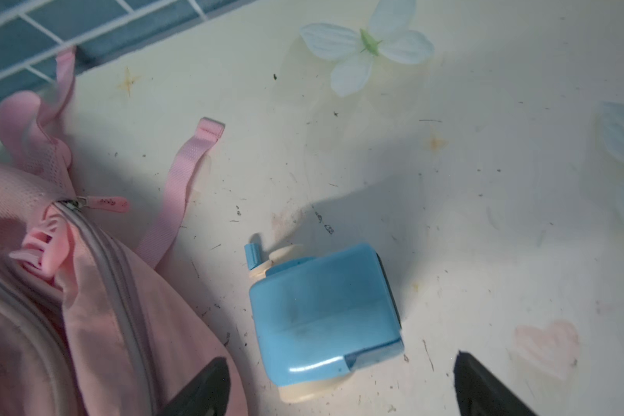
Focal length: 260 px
### Along the approach direction, how far must the gripper still advance to reach the blue pencil sharpener? Round it. Reply in plain English.
Measured along the approach axis, the fingertips are short of the blue pencil sharpener by 4cm.

